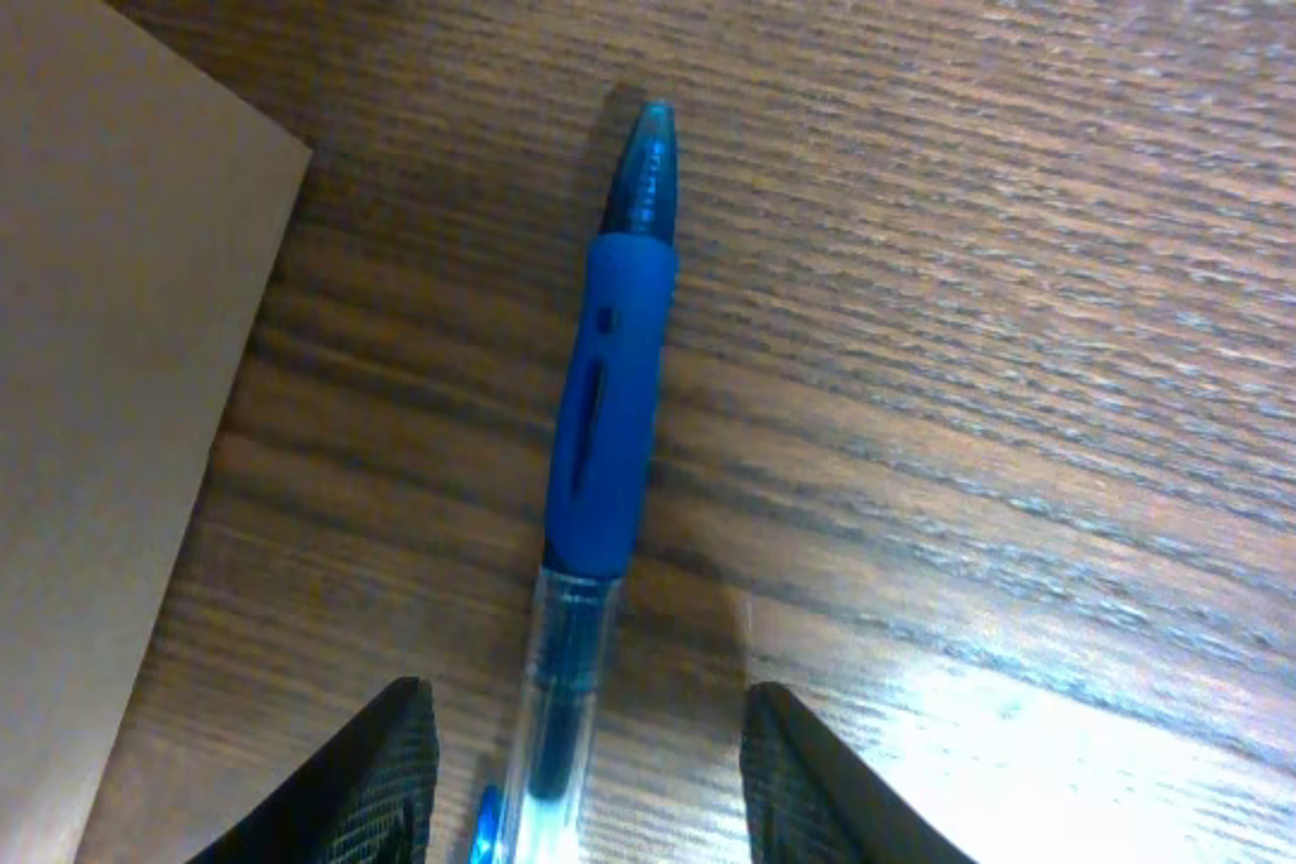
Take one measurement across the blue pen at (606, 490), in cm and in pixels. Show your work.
Physical span: about 1.1 cm
Edges: (551, 480), (643, 498)
Span in the image = sqrt((643 - 551)^2 + (498 - 480)^2) = 94 px
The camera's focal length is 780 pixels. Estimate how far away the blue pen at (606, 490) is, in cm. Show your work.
Distance from the camera = focal length * physical span / span in the image = 780 * 1.1 / 94 = 9.1 cm
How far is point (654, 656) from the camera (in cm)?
10.3
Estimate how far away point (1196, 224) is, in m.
0.094
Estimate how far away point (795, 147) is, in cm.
9.9
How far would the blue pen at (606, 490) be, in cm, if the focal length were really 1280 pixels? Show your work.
Distance from the camera = focal length * physical span / span in the image = 1280 * 1.1 / 94 = 15.0 cm
